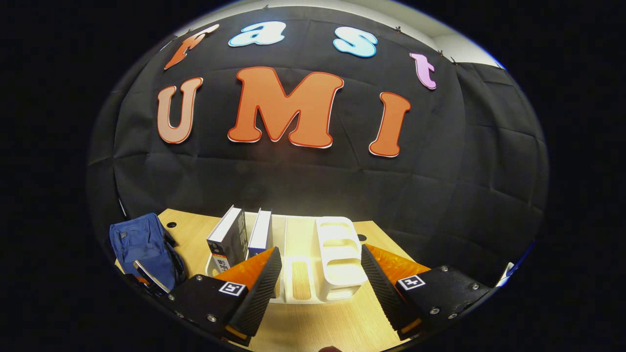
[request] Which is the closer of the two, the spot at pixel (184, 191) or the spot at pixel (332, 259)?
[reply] Between the spot at pixel (184, 191) and the spot at pixel (332, 259), the one more in the foreground is the spot at pixel (332, 259).
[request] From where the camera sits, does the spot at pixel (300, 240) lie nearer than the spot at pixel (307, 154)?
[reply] Yes
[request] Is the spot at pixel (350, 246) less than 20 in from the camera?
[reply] Yes
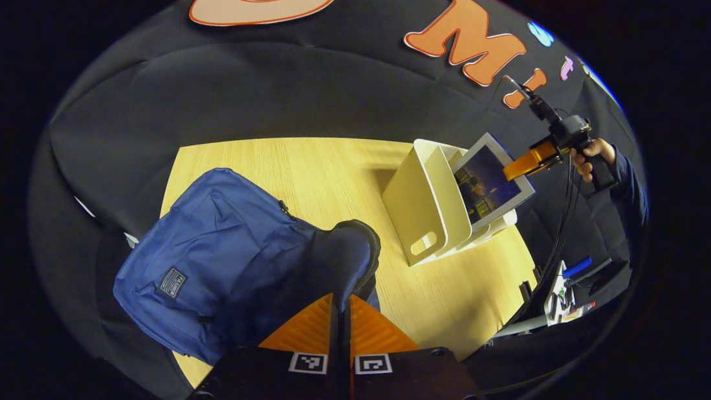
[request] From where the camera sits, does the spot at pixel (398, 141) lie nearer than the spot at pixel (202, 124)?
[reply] No
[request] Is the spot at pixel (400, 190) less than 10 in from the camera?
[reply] No
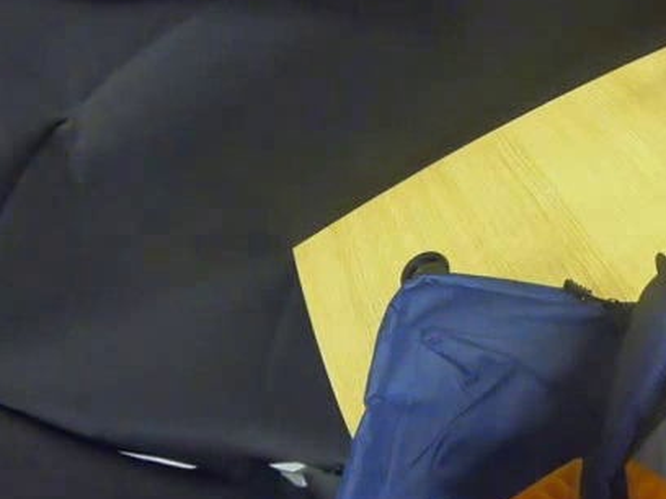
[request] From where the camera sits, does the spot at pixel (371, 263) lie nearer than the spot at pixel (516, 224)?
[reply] No
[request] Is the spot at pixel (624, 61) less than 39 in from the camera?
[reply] Yes
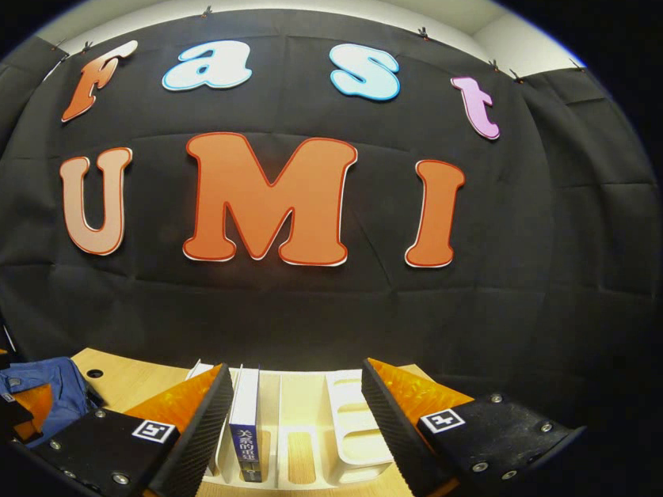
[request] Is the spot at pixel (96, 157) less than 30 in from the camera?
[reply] Yes
